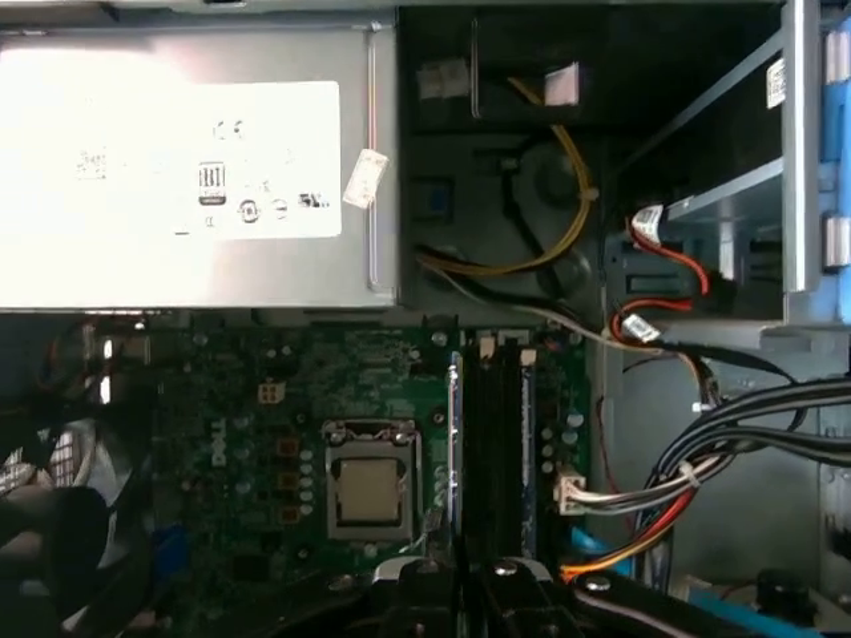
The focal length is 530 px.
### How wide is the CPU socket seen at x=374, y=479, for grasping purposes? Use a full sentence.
The CPU socket seen at x=374, y=479 is approximately 5 cm in width.

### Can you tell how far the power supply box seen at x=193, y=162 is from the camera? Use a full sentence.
The z-distance from the camera to the power supply box seen at x=193, y=162 is 14 cm.

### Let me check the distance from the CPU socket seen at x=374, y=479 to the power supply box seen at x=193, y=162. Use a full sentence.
The actual distance between the CPU socket seen at x=374, y=479 and the power supply box seen at x=193, y=162 is close to 19 cm.

